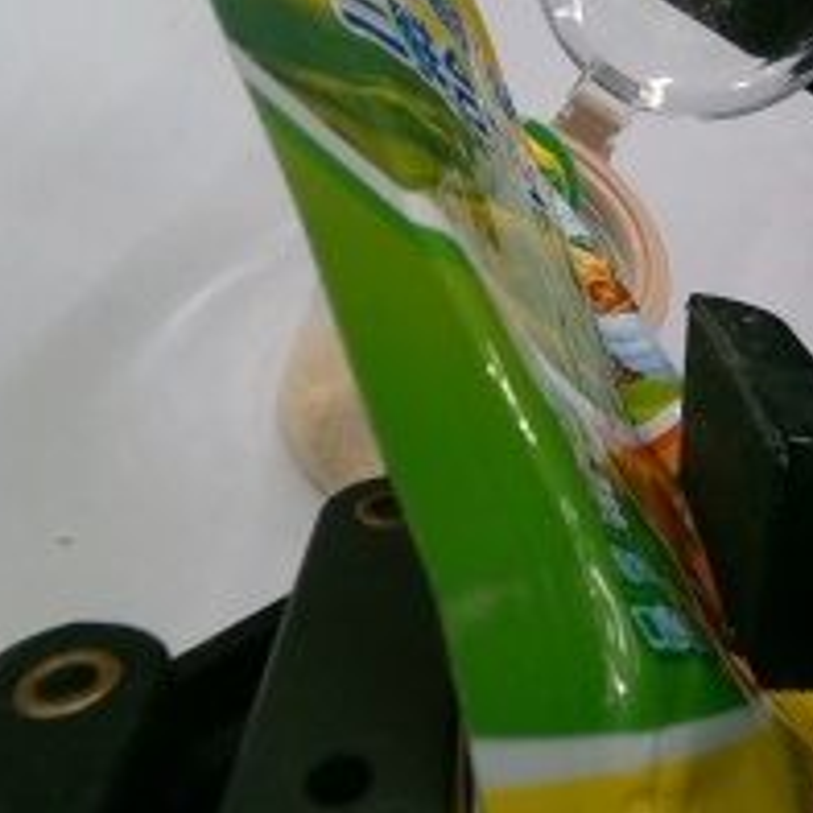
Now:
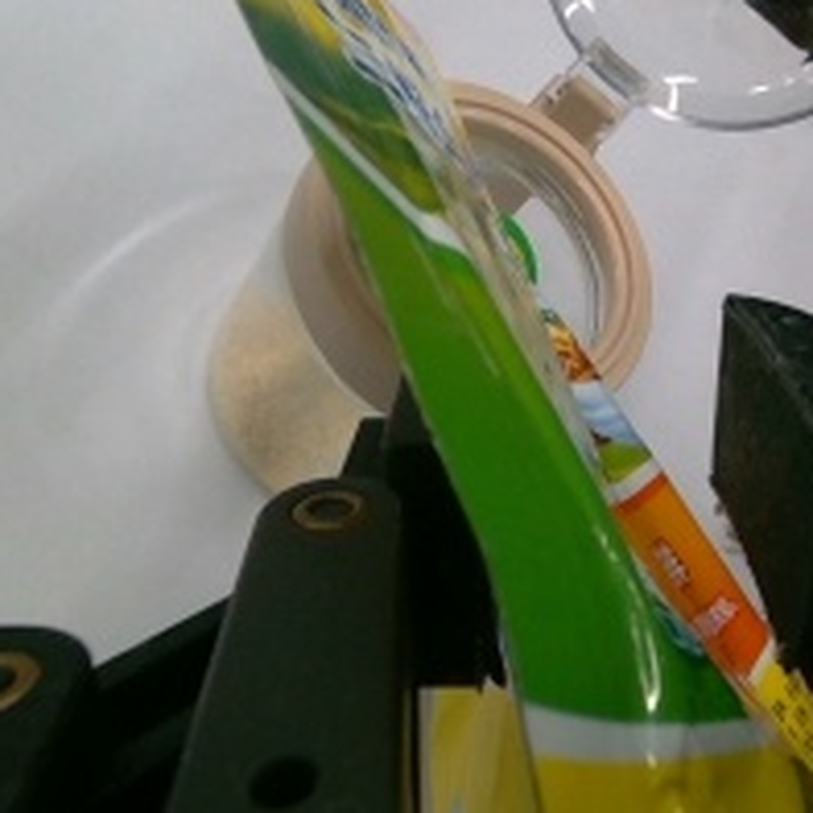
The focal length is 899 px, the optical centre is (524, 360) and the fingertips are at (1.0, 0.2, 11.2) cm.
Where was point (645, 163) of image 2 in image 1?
[675, 196]
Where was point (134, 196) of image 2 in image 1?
[207, 255]
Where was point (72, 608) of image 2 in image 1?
[160, 610]
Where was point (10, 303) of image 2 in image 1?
[105, 349]
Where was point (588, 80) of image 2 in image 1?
[593, 94]
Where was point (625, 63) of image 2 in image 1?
[622, 75]
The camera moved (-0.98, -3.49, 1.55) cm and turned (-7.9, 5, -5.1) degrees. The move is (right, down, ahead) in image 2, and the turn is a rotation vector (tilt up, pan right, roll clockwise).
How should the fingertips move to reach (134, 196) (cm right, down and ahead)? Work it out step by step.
In image 1: (207, 255)
Lens distortion: small
With the camera's turn undone = (207, 255) rotated by (7.9, -5, 5.1) degrees = (122, 87)
Disparity in y = 87 - 196 = -109 px
Pixels from centre = 87 - 360 = -273 px
Depth = (focal length * move down - pixels from centre * move ahead) / disparity = (899 * (-3.49) - (-273) * 1.55) / (-109) = (-3137.51 - (-423.15)) / (-109) = -2714.36 / (-109) = 24.9 cm
Right of the camera = (x - centre x) * depth / focal length = (134 - 524) * 24.9 / 899 = -10.8 cm
Down from the camera = (y - centre y) * depth / focal length = (196 - 360) * 24.9 / 899 = -4.5 cm
Offset = (right, down, depth) - fingertips = (-10.8, -4.5, 24.9) - (1.0, 0.2, 11.2) = (-11.8, -4.7, 13.7) cm
Would closing now pinch that exact spot? no
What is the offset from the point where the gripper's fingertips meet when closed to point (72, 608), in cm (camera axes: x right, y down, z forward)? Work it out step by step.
In image 1: (160, 610)
Lens distortion: small
With the camera's turn undone = (160, 610) rotated by (7.9, -5, 5.1) degrees = (60, 451)
Disparity in y = 451 - 608 = -157 px
Pixels from centre = 451 - 360 = 91 px
Depth = (focal length * move down - pixels from centre * move ahead) / disparity = (899 * (-3.49) - 91 * 1.55) / (-157) = (-3137.51 - 141.05) / (-157) = -3278.56 / (-157) = 20.9 cm
Right of the camera = (x - centre x) * depth / focal length = (72 - 524) * 20.9 / 899 = -10.5 cm
Down from the camera = (y - centre y) * depth / focal length = (608 - 360) * 20.9 / 899 = 5.8 cm
Offset = (right, down, depth) - fingertips = (-10.5, 5.8, 20.9) - (1.0, 0.2, 11.2) = (-11.5, 5.6, 9.7) cm
Would closing now pinch that exact spot? no
